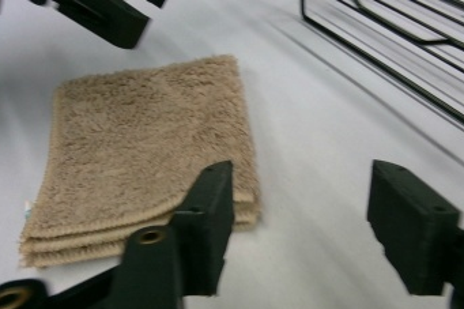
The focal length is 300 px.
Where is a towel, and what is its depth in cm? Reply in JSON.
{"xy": [148, 124], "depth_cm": 18.7}
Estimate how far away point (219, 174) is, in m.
0.089
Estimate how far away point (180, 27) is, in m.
0.269
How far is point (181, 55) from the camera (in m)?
0.247
